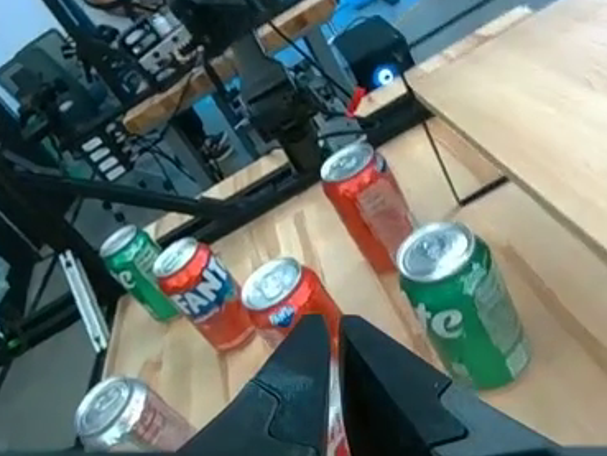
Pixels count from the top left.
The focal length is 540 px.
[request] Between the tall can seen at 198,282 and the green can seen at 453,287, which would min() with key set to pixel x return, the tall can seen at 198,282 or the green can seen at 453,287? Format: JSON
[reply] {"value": "the tall can"}
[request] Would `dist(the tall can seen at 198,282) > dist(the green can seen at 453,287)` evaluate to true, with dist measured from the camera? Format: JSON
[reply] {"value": "yes"}
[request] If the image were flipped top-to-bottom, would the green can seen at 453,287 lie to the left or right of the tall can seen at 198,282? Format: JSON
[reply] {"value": "right"}
